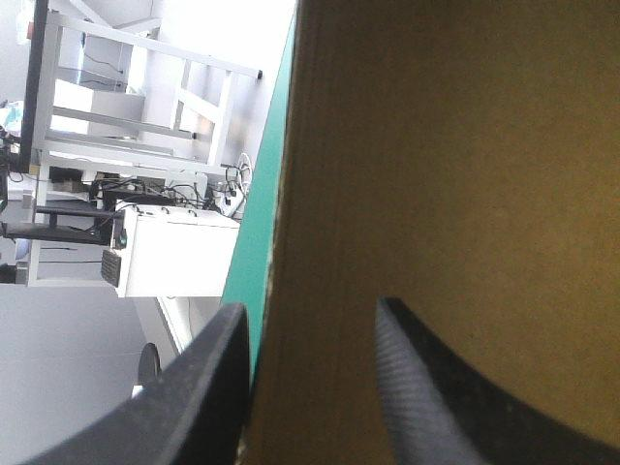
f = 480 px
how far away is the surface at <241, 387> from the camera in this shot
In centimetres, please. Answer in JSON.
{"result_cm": 10.8}

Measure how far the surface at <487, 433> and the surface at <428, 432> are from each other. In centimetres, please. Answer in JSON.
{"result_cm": 1.3}

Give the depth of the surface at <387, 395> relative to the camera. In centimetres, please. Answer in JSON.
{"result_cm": 10.5}

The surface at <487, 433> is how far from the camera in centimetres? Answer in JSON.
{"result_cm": 6.4}

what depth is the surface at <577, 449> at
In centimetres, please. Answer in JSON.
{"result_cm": 5.9}

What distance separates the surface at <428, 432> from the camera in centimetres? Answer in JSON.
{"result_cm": 7.5}

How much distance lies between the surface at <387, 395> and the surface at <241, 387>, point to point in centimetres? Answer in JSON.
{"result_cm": 3.2}

